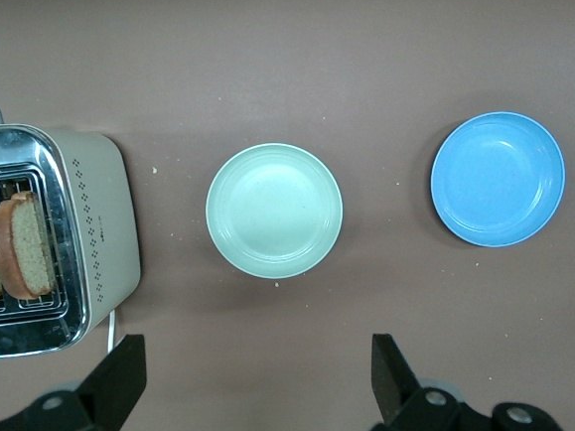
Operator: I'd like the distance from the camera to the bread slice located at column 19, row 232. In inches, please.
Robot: Somewhere near 14.6 in.
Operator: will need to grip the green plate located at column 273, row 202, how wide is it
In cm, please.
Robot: Close to 19.8 cm.
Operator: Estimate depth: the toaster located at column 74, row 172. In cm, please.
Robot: The depth is 42.4 cm.
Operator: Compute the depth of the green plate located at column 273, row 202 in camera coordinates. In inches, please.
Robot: The camera is 22.7 in from the green plate located at column 273, row 202.
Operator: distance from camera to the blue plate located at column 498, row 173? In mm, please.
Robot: Maybe 573 mm.
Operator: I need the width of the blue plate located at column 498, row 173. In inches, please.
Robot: Around 7.6 in across.
